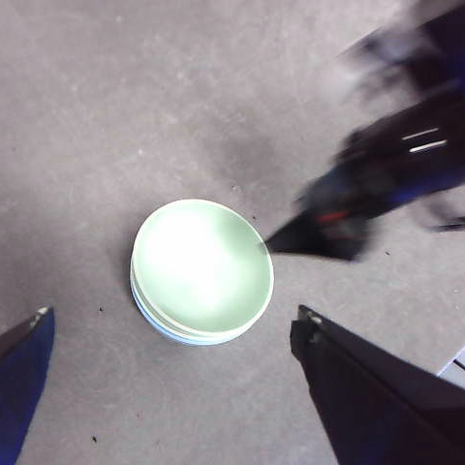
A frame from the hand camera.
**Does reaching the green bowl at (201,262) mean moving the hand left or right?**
right

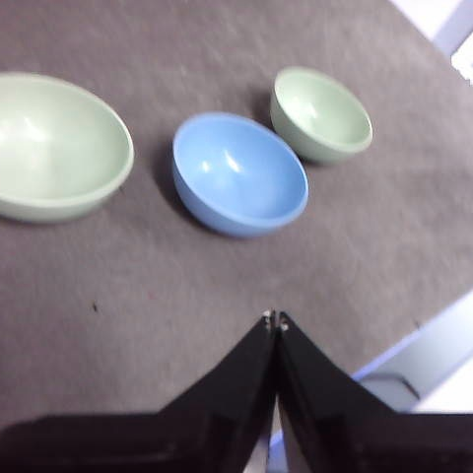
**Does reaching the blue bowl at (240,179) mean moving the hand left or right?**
left

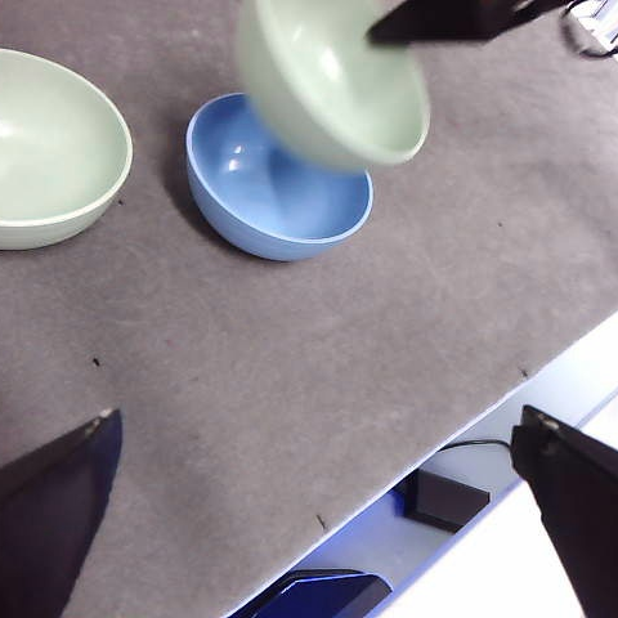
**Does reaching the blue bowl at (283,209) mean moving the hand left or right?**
left

